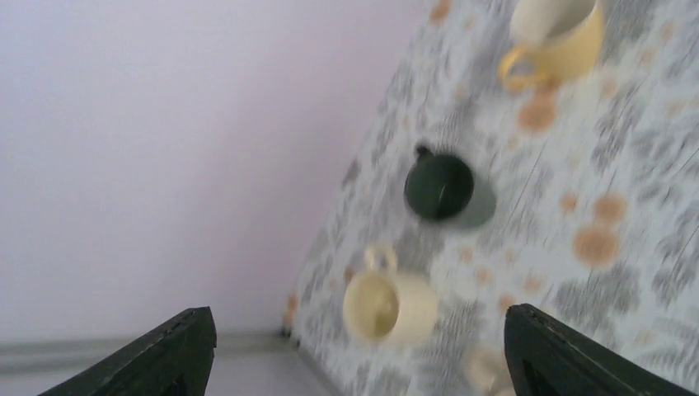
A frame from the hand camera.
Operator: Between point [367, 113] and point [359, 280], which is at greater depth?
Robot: point [367, 113]
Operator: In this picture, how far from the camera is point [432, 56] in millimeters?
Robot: 583 millimeters
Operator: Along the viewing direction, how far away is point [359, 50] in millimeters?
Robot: 566 millimeters
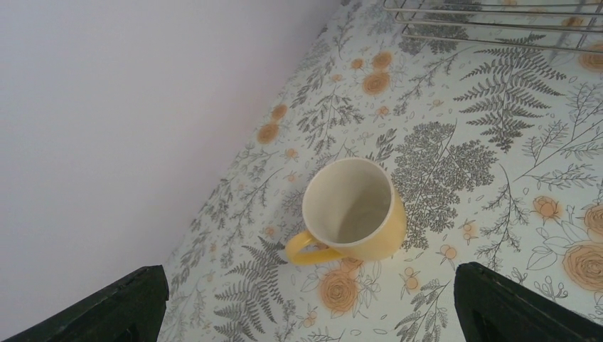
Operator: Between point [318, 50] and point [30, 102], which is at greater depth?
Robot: point [318, 50]
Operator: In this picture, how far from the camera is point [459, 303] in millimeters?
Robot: 92 millimeters
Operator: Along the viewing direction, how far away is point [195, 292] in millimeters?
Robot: 422 millimeters
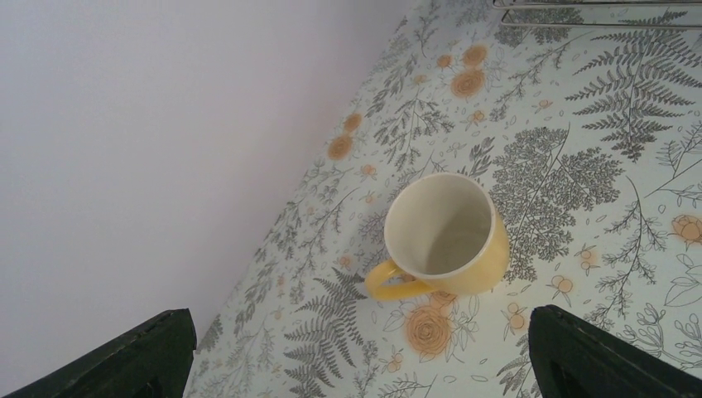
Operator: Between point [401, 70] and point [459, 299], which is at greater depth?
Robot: point [401, 70]
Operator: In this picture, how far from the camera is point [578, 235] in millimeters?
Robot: 293 millimeters
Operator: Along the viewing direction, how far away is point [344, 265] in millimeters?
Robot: 407 millimeters
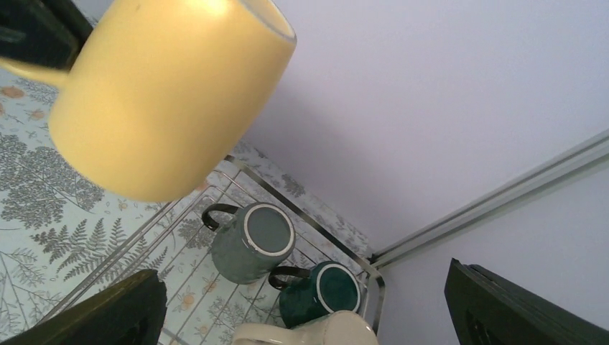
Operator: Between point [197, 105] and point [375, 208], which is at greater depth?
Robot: point [375, 208]
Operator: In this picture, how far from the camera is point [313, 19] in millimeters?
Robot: 439 millimeters
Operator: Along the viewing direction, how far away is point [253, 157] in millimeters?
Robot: 601 millimeters
